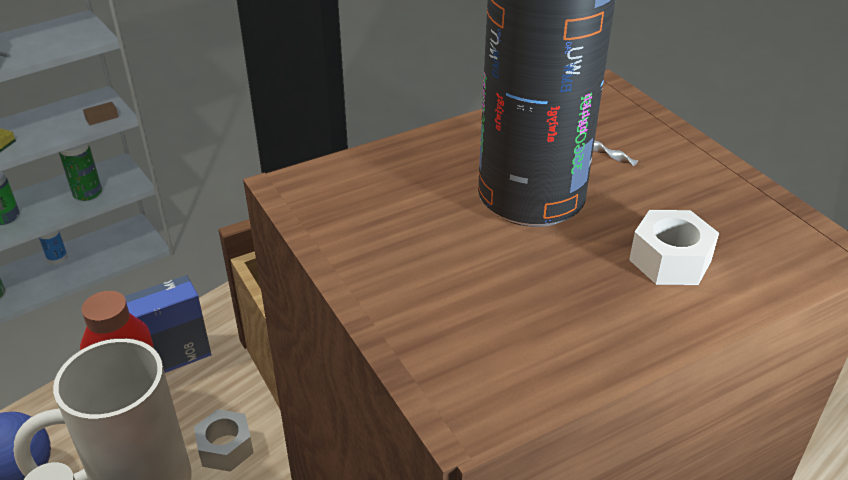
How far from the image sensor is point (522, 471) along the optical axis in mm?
332

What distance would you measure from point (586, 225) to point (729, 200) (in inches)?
3.00

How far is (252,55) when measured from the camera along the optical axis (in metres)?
2.10

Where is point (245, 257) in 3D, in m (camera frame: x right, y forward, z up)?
(-0.135, 0.664, -0.013)

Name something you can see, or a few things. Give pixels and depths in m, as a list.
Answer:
- mug (119, 434): 0.556 m

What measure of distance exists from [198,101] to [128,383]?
7.816 ft

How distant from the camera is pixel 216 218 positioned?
7.870 ft

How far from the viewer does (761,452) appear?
1.469 feet

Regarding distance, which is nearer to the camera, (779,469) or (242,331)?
(779,469)

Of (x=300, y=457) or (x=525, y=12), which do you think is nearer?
(x=525, y=12)

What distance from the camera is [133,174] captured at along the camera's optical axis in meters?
2.19

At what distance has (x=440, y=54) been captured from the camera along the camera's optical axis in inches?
122.99

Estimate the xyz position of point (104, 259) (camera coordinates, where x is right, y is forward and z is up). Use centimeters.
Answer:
(-81.8, 224.3, -5.0)

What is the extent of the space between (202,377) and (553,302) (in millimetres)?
424

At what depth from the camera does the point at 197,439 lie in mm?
645

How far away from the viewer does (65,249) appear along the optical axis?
223.8 centimetres

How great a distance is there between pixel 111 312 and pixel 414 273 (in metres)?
0.31

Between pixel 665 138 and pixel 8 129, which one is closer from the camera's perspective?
pixel 665 138
